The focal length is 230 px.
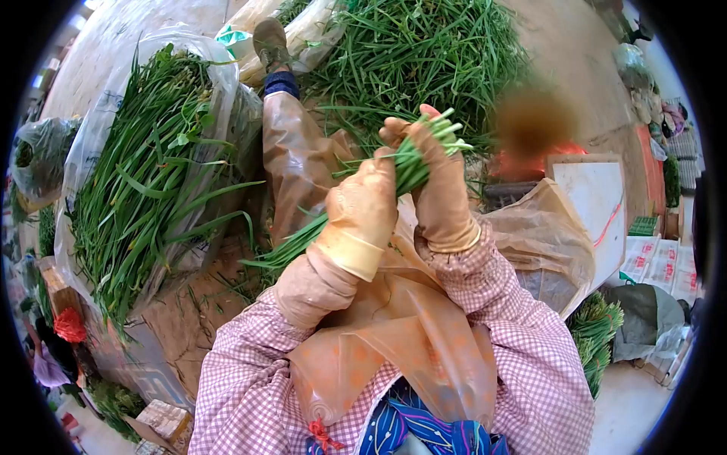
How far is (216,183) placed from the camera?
1.195 ft

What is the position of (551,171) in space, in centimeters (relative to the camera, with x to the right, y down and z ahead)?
(40.3, -12.0, 34.4)

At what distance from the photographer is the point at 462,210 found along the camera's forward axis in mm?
218

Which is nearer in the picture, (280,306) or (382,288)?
(280,306)

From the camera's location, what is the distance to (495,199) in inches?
23.96

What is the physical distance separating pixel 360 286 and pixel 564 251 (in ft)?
1.147

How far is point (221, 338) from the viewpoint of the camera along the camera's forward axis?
244 millimetres

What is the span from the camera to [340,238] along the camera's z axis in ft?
0.811

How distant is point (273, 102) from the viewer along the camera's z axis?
18.11 inches

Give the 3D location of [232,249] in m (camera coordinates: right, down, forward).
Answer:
(-0.375, 0.059, 0.631)

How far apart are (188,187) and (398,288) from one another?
332 millimetres

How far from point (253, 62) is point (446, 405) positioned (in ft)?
2.741

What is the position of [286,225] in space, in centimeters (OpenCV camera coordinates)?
(-12.2, -0.8, 39.2)

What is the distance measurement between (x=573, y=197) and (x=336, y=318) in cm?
55.3

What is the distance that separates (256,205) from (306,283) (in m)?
0.484

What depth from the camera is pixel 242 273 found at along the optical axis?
2.092 feet

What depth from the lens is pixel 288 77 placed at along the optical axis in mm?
483

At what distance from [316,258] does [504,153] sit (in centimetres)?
73.4

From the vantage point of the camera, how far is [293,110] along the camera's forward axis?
46.4 centimetres

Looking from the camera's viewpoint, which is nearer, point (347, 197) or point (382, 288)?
point (347, 197)

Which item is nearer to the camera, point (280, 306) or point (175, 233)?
point (280, 306)
